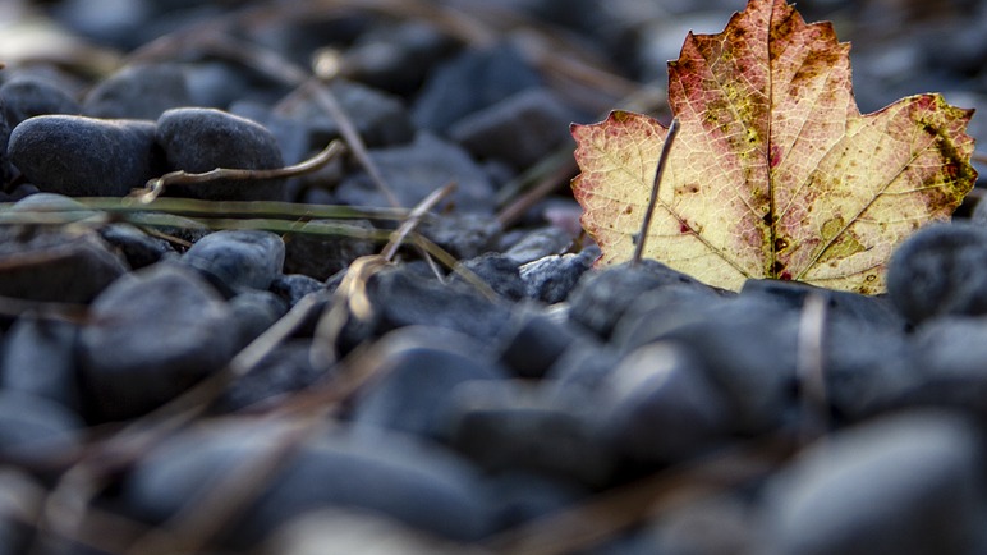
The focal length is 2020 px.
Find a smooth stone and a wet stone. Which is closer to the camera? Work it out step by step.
Smooth stone: at (313, 480), depth ~ 19.3 cm
Wet stone: at (977, 274), depth ~ 21.9 cm
Depths: 19.3 < 21.9
Closer: smooth stone
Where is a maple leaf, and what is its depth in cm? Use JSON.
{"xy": [770, 164], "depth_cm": 25.0}
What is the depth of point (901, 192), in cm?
24.7
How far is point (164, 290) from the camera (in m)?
0.224
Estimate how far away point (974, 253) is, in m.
0.220
